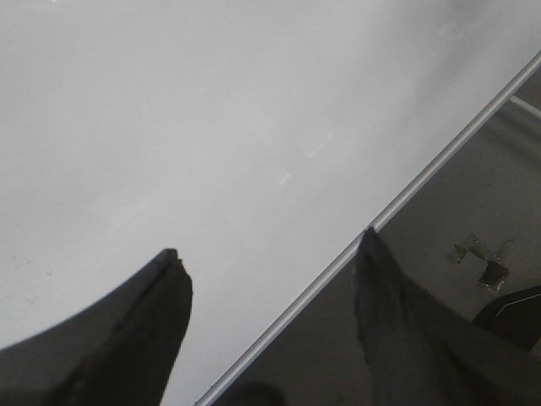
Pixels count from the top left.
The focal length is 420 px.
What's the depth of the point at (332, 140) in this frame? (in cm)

40.7

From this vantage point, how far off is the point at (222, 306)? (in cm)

41.4

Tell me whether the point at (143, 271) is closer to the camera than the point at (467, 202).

Yes

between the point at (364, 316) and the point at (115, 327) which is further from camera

point at (364, 316)

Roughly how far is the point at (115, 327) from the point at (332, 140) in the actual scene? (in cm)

35.3

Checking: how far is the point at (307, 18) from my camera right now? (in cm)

35.1

